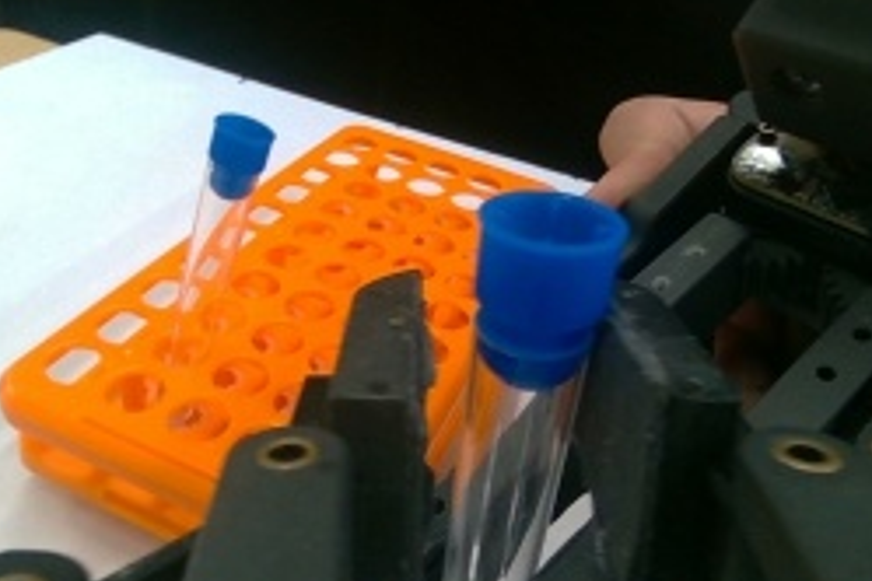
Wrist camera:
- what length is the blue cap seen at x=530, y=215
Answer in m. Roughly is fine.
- 0.02 m
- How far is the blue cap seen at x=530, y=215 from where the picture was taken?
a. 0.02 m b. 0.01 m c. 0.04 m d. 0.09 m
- d
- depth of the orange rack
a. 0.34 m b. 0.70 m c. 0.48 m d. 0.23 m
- d
